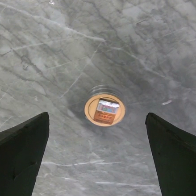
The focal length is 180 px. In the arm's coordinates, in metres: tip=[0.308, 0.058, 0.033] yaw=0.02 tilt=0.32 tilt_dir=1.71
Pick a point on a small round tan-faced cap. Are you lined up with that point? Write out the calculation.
Small round tan-faced cap: pixel (105, 109)
Spot straight below the gripper: (98, 109)
Offset right in the picture ≈ 0.007 m
Offset up in the picture ≈ 0.001 m
Picture right, in the arm's axes = (cos(yaw), sin(yaw)) = (cos(0.02), sin(0.02)) = (1.000, 0.020)
Picture up, in the arm's axes = (-sin(yaw), cos(yaw)) = (-0.020, 1.000)
Move = offset right × picture right + offset up × picture up = 0.007 × (1.000, 0.020) + 0.001 × (-0.020, 1.000) = (0.007, 0.001) m
New position = tip + move = (0.308, 0.058) + (0.007, 0.001) = (0.315, 0.059) m
Distance to move = √(0.007² + 0.001²) = 0.007 m
Lined up (within 0.02 m)? 0.007 < 0.02, so yes
